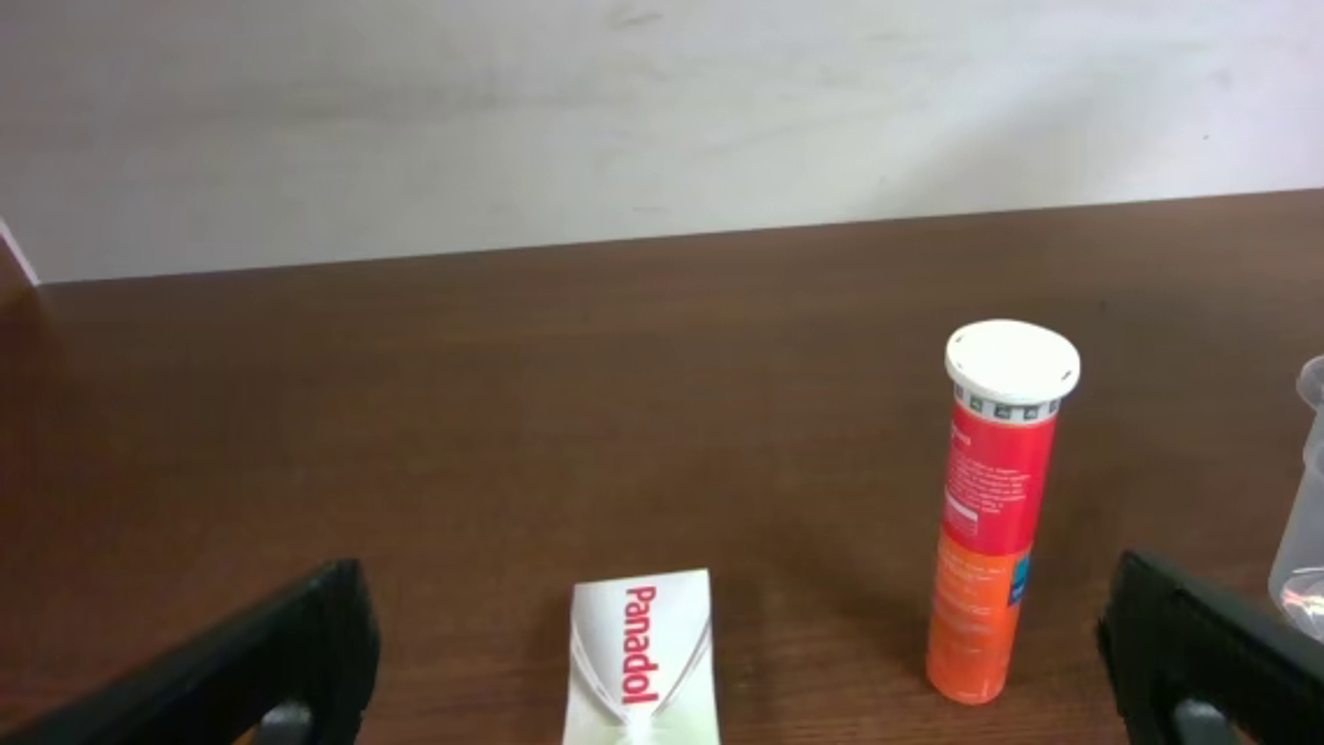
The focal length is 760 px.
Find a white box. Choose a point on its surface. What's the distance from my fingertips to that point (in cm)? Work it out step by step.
Where the fingertips would meet: at (737, 595), depth ≈ 9.5 cm
White box: at (638, 618), depth ≈ 26.2 cm
Ahead = object depth − fingertip depth = 26.2 − 9.5 = 16.7 cm
Right of the fingertips ≈ -3.6 cm
Down from the fingertips ≈ 6.7 cm
Total distance = √(ahead² + right² + down²) = √(16.7² + (-3.6)² + 6.7²) = 18.4 cm
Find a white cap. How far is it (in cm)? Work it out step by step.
Pixel: (1015, 364)
Edges: (945, 362), (1078, 362)
Apparent size = 1078 − 945 = 133 px
Physical size ≈ 3.5 cm
Distance = focal length × physical size / apparent size = 760 × 3.5 / 133 = 20.0 cm
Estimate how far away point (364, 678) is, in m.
0.093
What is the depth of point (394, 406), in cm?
43.5
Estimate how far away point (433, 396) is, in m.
0.443
